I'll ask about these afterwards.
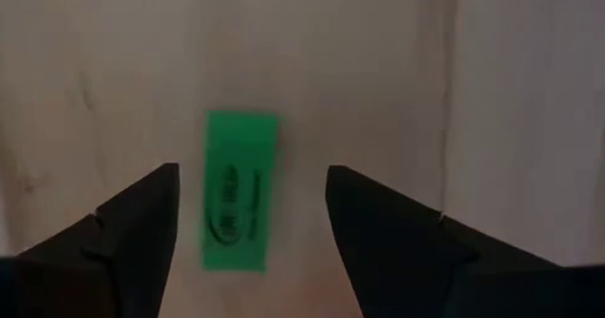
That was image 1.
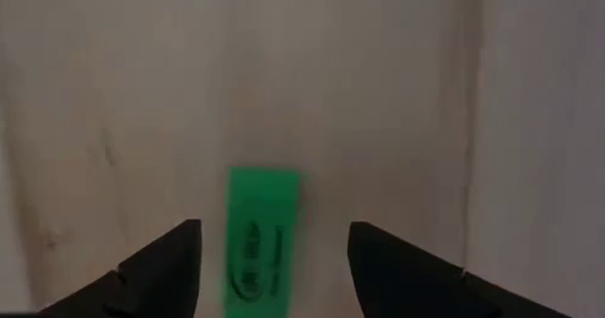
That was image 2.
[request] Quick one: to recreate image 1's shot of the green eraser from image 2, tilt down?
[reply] yes
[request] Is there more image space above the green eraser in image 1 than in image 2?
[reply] no
